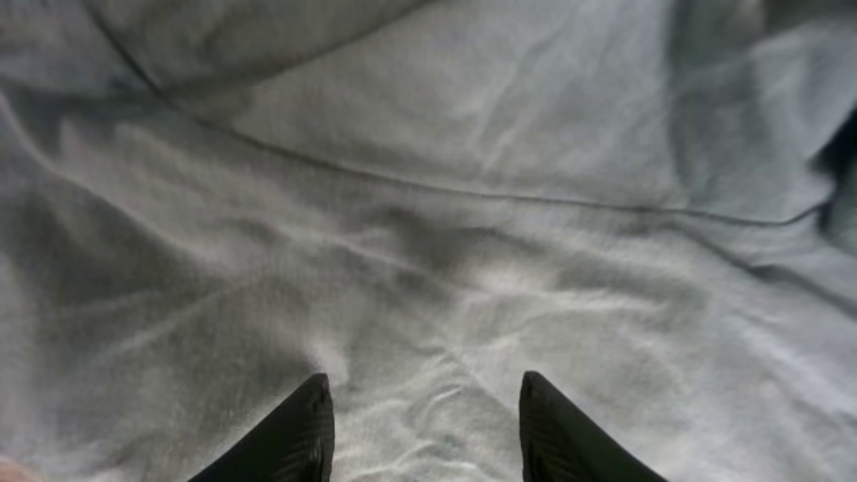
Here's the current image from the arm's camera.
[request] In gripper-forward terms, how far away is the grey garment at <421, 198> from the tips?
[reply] It's 0.036 m.
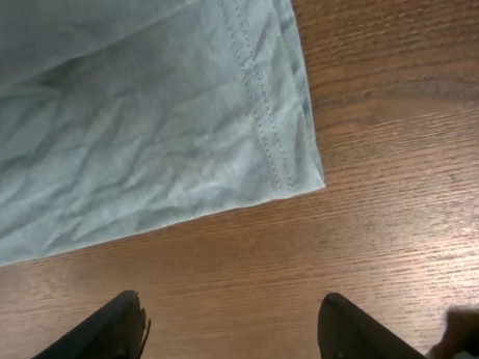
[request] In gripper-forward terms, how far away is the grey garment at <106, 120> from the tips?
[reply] It's 0.093 m.
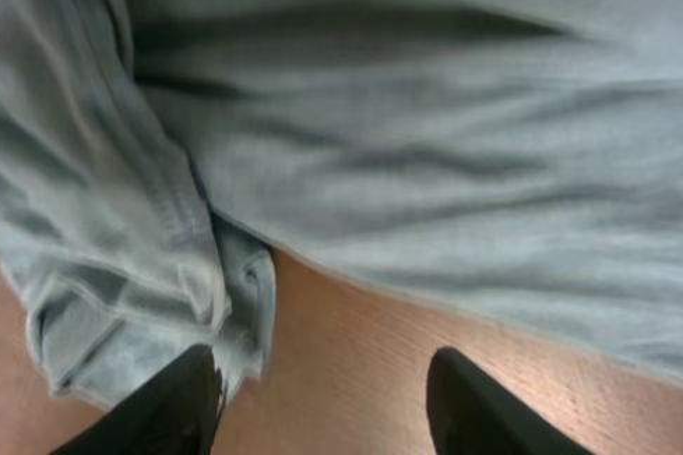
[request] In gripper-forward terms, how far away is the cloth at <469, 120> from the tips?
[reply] It's 0.067 m.
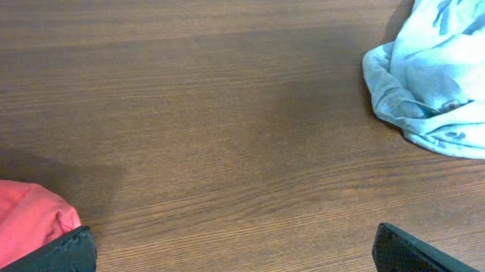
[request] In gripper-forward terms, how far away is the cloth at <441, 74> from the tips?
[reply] It's 0.298 m.
